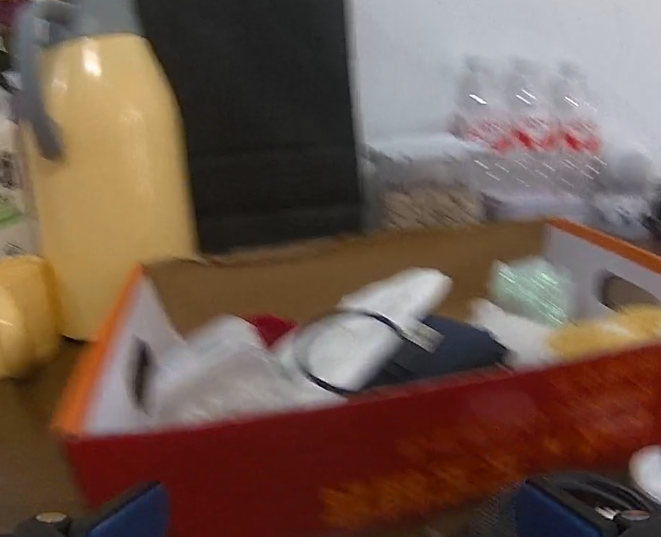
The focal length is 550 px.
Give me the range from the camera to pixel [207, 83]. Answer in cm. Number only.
52.6
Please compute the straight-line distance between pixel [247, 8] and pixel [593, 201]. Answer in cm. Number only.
49.0
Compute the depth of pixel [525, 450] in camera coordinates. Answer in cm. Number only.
19.8
